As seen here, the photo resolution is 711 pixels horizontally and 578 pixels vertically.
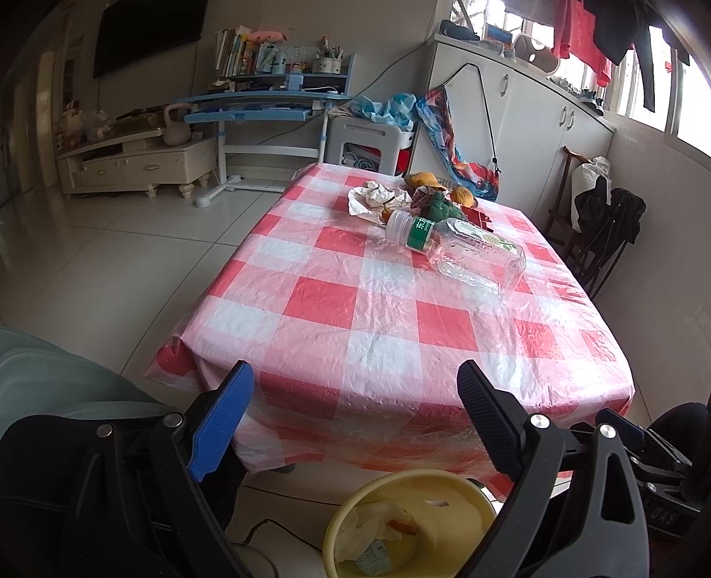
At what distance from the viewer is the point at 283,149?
4.214 ft

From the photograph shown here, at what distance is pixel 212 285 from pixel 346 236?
16.9cm

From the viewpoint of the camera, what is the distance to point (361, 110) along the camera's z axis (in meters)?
1.094

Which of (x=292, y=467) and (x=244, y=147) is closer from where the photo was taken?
(x=292, y=467)

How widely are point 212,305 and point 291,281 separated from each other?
0.250ft

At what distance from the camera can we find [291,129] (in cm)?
133.4

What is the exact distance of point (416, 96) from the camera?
46.11 inches

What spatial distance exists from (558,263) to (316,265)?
0.419 m

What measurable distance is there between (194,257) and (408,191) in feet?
2.734

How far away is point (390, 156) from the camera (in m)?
1.155

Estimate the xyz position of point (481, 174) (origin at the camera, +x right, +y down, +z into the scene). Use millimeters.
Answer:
(631, -573, 1185)

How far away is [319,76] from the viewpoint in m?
1.073

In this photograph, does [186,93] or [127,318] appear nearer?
[127,318]

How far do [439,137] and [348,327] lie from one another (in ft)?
4.003

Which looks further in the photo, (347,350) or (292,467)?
(292,467)

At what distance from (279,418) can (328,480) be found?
0.350 m

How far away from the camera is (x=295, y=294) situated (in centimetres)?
23.7

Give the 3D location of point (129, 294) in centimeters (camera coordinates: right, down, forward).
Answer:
(-78.5, 1.8, 71.9)

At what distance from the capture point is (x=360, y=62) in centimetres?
109.1

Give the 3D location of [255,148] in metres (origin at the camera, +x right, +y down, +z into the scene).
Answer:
(-0.544, -0.765, 1.290)

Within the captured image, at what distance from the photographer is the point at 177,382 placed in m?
0.200

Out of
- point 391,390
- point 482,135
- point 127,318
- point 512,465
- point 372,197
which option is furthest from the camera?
point 482,135

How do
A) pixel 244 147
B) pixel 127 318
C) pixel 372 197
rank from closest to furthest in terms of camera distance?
pixel 372 197 < pixel 127 318 < pixel 244 147
